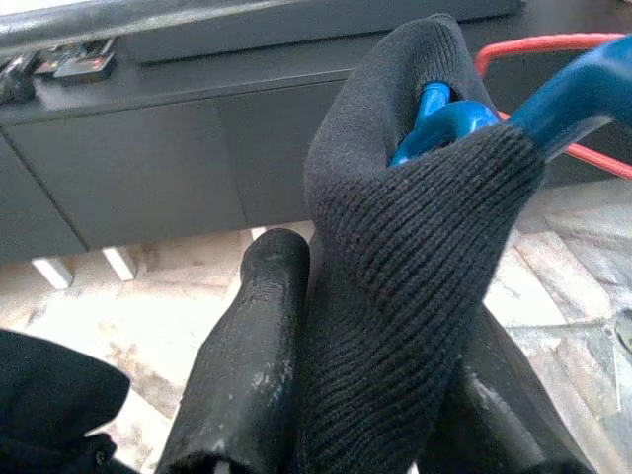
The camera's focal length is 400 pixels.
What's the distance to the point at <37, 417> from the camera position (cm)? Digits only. 24.7
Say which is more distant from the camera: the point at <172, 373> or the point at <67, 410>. point at <172, 373>
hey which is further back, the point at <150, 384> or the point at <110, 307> point at <110, 307>
